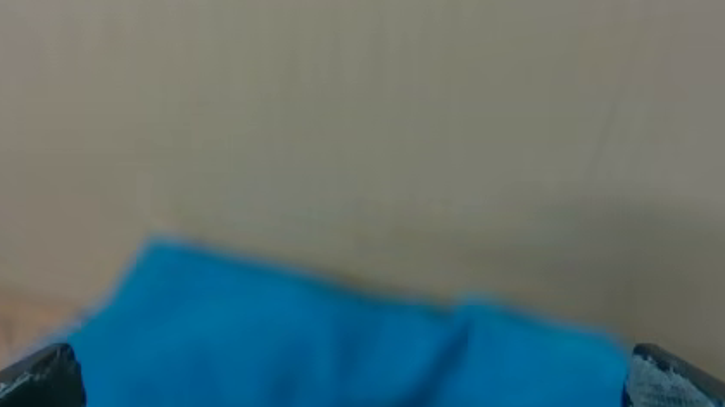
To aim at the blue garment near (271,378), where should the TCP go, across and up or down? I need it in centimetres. 2.8 centimetres to the left and 6.8 centimetres down.
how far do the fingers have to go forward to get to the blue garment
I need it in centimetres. 6.4 centimetres.
